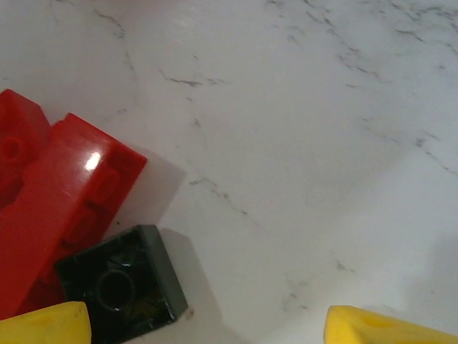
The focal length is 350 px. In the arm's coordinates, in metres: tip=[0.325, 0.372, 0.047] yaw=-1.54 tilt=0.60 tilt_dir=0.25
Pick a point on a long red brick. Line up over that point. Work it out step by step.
Long red brick: pixel (69, 212)
Going straight down, the gripper lands at: (221, 302)
Offset right in the image ≈ -0.042 m
Offset up in the image ≈ 0.030 m
Image right, in the arm's axes = (cos(yaw), sin(yaw)) = (cos(-1.54), sin(-1.54)) = (0.031, -1.000)
Image up, in the arm's axes = (-sin(yaw), cos(yaw)) = (1.000, 0.031)
Move = offset right × image right + offset up × image up = -0.042 × (0.031, -1.000) + 0.030 × (1.000, 0.031) = (0.029, 0.043) m
Target = tip + move = (0.325, 0.372) + (0.029, 0.043) = (0.354, 0.415) m
Distance to move = √(0.029² + 0.043²) = 0.052 m
Lined up before moving (within 0.02 m)? 0.052 ≥ 0.02, so no
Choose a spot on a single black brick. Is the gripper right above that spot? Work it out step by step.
Single black brick: pixel (119, 289)
Going straight down, the gripper lands at: (221, 302)
Offset right in the image ≈ -0.030 m
Offset up in the image ≈ 0.007 m
Image right, in the arm's axes = (cos(yaw), sin(yaw)) = (cos(-1.54), sin(-1.54)) = (0.031, -1.000)
Image up, in the arm's axes = (-sin(yaw), cos(yaw)) = (1.000, 0.031)
Move = offset right × image right + offset up × image up = -0.030 × (0.031, -1.000) + 0.007 × (1.000, 0.031) = (0.006, 0.030) m
Target = tip + move = (0.325, 0.372) + (0.006, 0.030) = (0.331, 0.402) m
Distance to move = √(0.006² + 0.030²) = 0.031 m
Lined up (within 0.02 m)? 0.031 ≥ 0.02, so no
